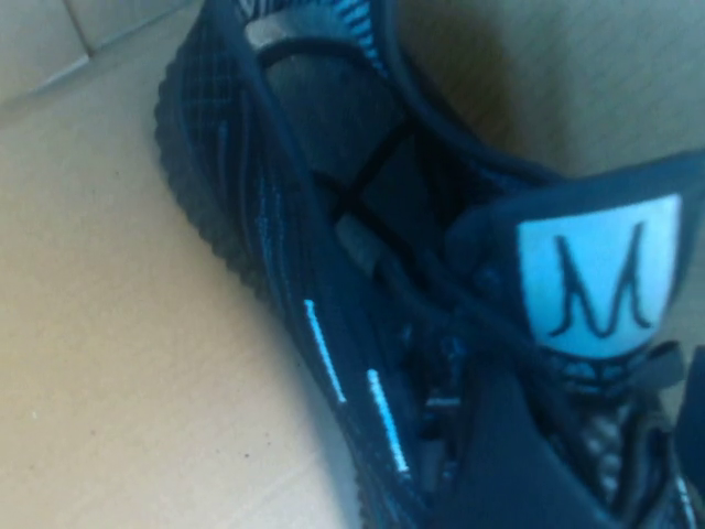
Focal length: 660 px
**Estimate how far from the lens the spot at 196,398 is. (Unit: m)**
0.21 m

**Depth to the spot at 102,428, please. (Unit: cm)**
20 cm

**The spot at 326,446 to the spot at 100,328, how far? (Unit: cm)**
8 cm

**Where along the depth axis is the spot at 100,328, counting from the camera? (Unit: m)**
0.21 m

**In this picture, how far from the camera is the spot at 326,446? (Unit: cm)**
21 cm

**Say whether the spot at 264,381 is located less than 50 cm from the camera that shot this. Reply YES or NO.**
YES

